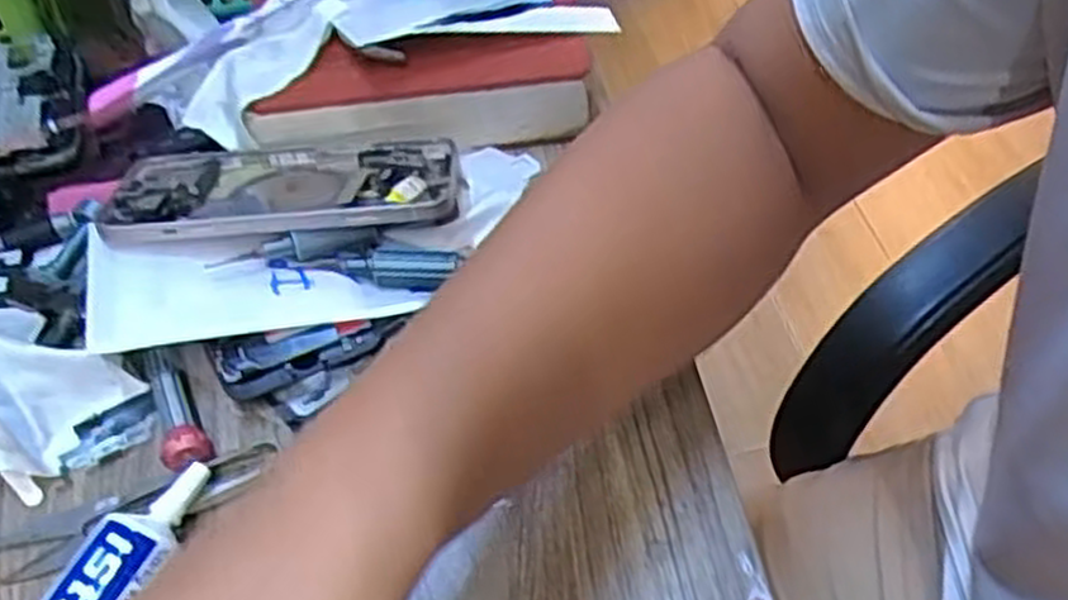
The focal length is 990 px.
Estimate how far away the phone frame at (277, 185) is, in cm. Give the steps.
Edges: (108, 201), (460, 180)
True size: about 15.7 cm
Size in pixels = sqrt((460 - 108)^2 + (201 - 180)^2) = 353 px
Distance = focal length * true size / size in pixels = 990 * 15.7 / 353 = 44.0 cm
